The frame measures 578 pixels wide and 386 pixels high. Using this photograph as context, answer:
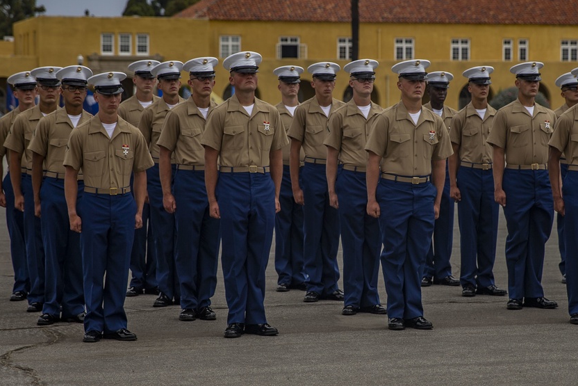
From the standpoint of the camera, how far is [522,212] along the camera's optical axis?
33.1 ft

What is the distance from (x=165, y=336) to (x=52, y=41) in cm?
5484

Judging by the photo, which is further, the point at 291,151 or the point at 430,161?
the point at 291,151

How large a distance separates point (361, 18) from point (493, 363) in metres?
58.7

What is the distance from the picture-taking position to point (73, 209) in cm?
857

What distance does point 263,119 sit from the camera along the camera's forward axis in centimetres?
884

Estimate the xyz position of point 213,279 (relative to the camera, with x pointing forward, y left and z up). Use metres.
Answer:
(9.68, 0.71, -0.81)

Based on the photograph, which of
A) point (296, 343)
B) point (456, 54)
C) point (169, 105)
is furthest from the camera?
point (456, 54)

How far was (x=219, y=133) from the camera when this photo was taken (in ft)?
28.8

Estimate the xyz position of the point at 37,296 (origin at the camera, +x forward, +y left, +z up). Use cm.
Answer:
(994, 241, -99)

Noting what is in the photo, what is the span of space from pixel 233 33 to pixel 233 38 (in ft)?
1.31

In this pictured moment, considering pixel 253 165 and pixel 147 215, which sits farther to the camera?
pixel 147 215

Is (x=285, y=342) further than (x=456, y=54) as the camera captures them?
No

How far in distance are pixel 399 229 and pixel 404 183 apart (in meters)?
0.41

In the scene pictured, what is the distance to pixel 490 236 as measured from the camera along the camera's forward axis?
11124mm

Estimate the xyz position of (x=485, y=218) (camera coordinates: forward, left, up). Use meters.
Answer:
(11.19, -2.14, -0.27)

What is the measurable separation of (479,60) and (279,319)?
188 feet

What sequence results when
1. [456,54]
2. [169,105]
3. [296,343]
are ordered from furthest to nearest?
1. [456,54]
2. [169,105]
3. [296,343]

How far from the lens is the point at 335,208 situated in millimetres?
10776

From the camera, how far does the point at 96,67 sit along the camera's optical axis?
60.5 m

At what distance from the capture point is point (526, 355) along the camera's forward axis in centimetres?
780

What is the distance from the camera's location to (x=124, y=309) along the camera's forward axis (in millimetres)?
9231

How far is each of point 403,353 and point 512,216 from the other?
276cm
